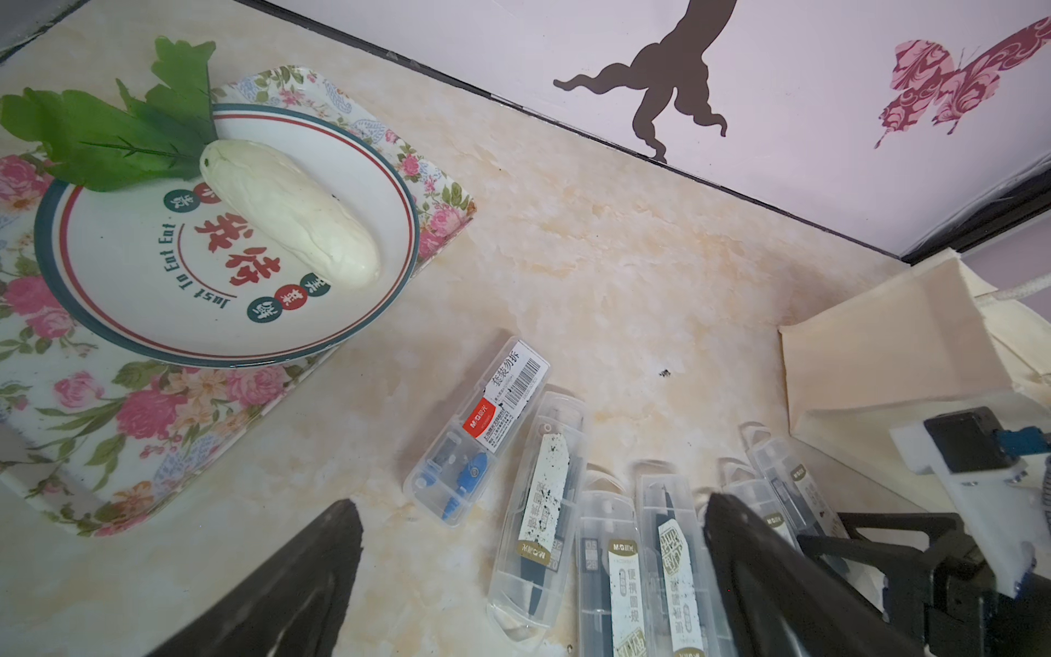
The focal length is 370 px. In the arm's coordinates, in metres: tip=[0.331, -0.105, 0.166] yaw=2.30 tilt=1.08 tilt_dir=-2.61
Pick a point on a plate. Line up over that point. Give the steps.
Plate: at (352, 188)
Spot straight below the gripper: (440, 550)
Gap right in the picture: about -0.103 m
Gap up in the picture: about 0.227 m
Picture right, in the arm's axes = (cos(yaw), sin(yaw)) = (cos(2.30), sin(2.30)) = (-0.666, 0.746)
Picture up, in the arm's axes = (-sin(yaw), cos(yaw)) = (-0.746, -0.666)
Move = gap right * picture right + gap up * picture up = -0.103 * (-0.666, 0.746) + 0.227 * (-0.746, -0.666) = (-0.101, -0.228) m
New position = tip + move = (0.331, -0.105) + (-0.101, -0.228) = (0.230, -0.333) m
Length of the move = sqrt((-0.101)^2 + (-0.228)^2) = 0.249 m
Lined up before moving (within 0.02 m)? 0.249 >= 0.02, so no
